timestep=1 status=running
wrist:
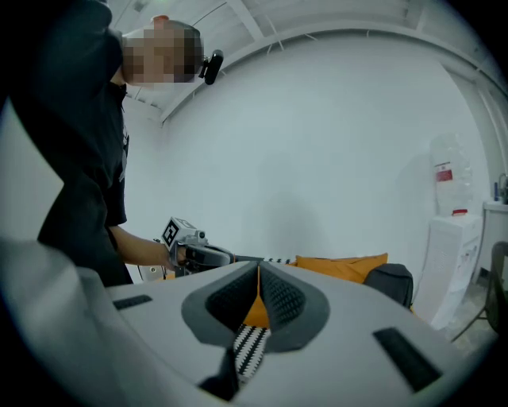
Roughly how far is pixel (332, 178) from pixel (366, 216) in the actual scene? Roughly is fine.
0.32 metres
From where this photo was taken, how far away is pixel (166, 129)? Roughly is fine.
1.56 metres
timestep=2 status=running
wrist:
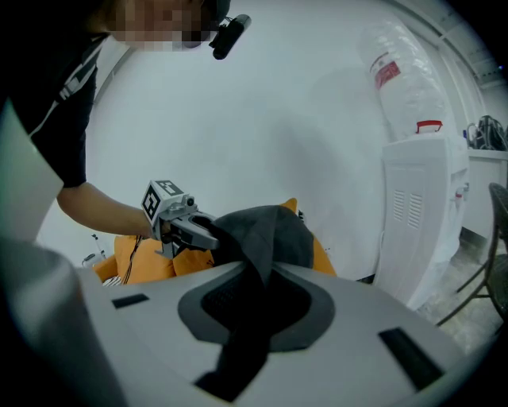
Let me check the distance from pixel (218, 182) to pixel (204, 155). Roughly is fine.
0.15 metres
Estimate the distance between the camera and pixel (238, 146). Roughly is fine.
0.50 metres
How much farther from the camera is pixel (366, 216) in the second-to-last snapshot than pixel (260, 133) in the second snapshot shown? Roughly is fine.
0.12 metres
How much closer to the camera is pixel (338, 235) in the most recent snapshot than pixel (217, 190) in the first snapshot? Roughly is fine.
0.62 metres
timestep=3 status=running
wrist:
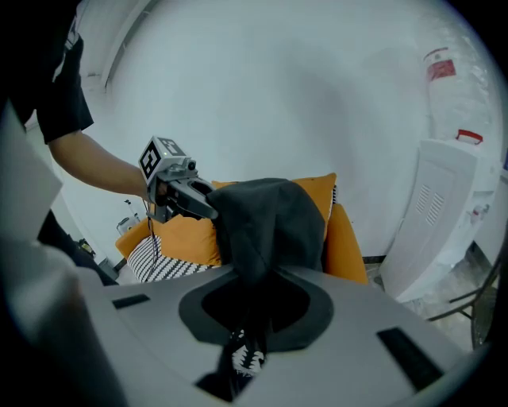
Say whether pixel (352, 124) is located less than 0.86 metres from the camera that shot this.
Yes
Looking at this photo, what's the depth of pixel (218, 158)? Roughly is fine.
0.66 metres
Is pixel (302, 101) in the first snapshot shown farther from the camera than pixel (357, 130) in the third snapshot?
Yes
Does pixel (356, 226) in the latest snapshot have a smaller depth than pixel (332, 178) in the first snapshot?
Yes
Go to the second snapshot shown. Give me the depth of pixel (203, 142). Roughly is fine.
0.53 metres
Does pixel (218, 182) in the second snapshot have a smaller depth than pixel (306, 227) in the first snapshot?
Yes
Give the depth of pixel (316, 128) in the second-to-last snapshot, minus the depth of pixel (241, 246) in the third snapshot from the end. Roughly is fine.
-0.59 metres
